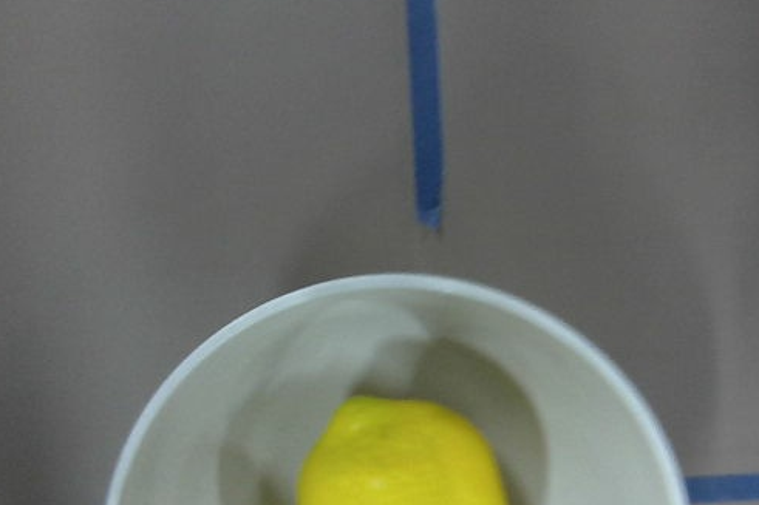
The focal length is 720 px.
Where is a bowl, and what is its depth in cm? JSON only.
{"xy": [201, 498], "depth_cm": 22.3}
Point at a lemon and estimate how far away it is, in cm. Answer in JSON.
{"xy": [401, 501], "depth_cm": 19.3}
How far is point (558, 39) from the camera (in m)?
0.23
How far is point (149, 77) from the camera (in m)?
0.24
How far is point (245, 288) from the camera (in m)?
0.25
